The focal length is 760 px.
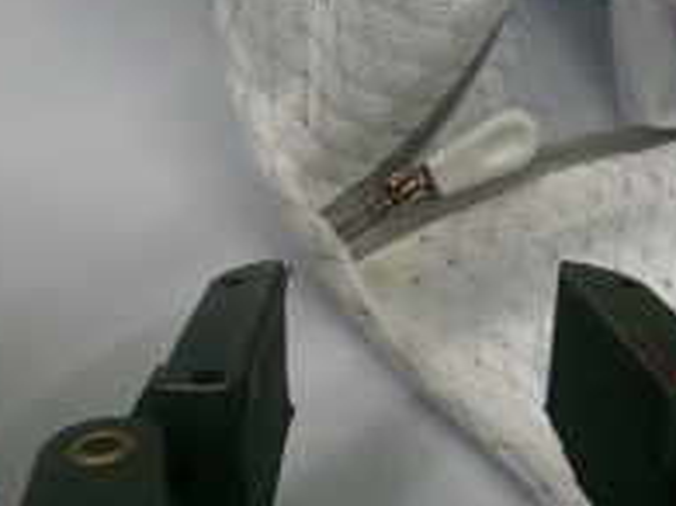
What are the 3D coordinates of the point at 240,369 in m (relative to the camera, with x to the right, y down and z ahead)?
(-0.009, 0.011, 0.072)

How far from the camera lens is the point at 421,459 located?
5.22 inches

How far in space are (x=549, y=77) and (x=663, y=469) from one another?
107 mm

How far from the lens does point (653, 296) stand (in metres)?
0.086

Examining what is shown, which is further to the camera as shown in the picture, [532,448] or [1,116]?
[1,116]

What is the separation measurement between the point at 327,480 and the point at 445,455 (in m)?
0.021

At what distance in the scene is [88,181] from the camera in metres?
0.150

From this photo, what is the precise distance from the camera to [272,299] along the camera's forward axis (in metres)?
0.089

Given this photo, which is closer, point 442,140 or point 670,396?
point 670,396

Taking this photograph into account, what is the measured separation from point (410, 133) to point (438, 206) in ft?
0.057

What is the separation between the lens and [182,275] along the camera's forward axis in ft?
0.472

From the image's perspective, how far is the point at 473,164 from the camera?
0.434ft

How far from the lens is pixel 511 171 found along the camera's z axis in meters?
0.136

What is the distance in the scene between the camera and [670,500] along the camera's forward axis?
0.219ft

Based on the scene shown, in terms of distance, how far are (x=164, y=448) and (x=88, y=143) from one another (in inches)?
3.93

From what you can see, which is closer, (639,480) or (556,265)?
(639,480)

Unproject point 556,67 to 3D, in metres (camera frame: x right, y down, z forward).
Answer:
(0.046, -0.039, 0.158)

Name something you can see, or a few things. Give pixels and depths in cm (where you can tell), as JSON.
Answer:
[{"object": "white mesh laundry bag", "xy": [518, 244]}, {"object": "grey zipper", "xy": [584, 147], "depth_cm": 15.0}]
